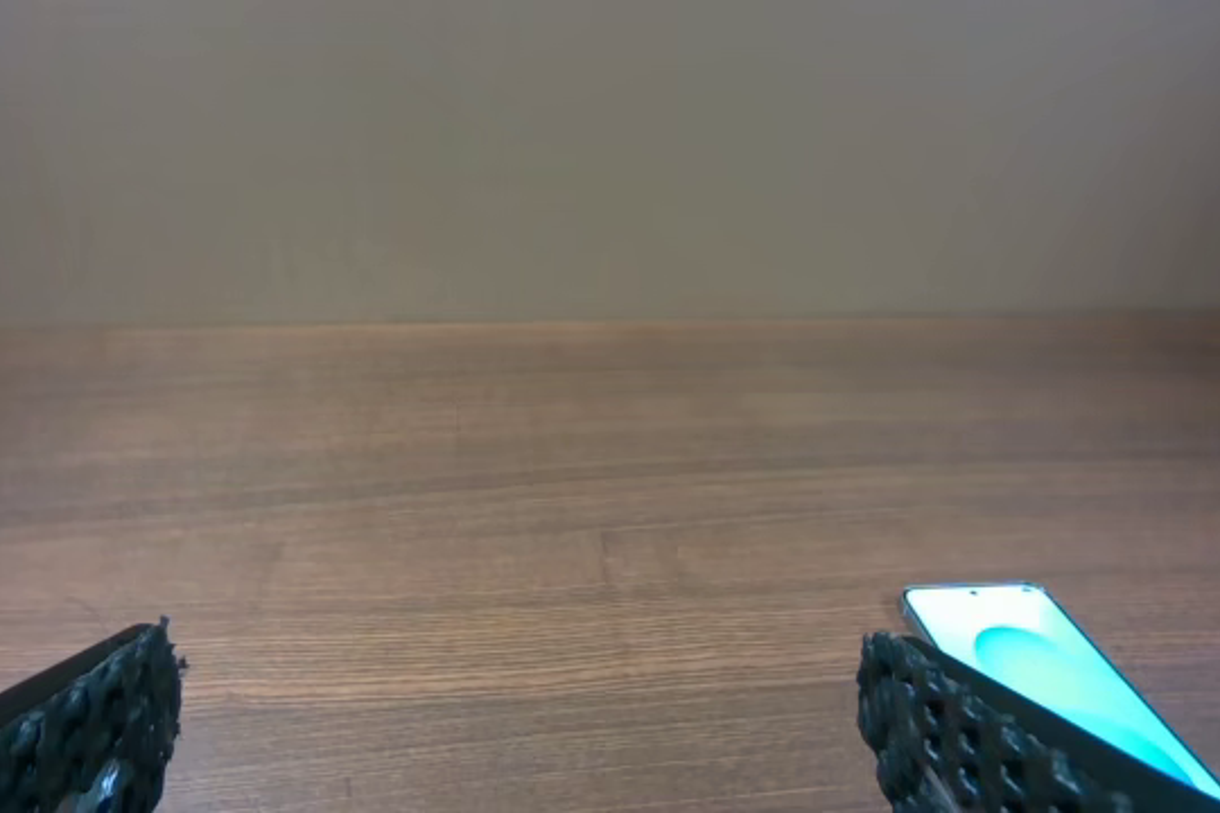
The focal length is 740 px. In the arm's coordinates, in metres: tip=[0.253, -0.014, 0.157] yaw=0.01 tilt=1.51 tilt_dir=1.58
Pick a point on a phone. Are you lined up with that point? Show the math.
Phone: at (997, 624)
Where the gripper would land if it went straight down: below the image
Gap right in the image ≈ 0.209 m
Gap up in the image ≈ 0.168 m
Image right, in the arm's axes = (cos(yaw), sin(yaw)) = (cos(0.01), sin(0.01)) = (1.000, 0.010)
Image up, in the arm's axes = (-sin(yaw), cos(yaw)) = (-0.010, 1.000)
Move = gap right × image right + gap up × image up = 0.209 × (1.000, 0.010) + 0.168 × (-0.010, 1.000) = (0.207, 0.170) m
Goal = tip + move = (0.253, -0.014) + (0.207, 0.170) = (0.460, 0.156) m
Length of the move = √(0.207² + 0.170²) = 0.268 m
Lined up (within 0.02 m)? 0.268 ≥ 0.02, so no
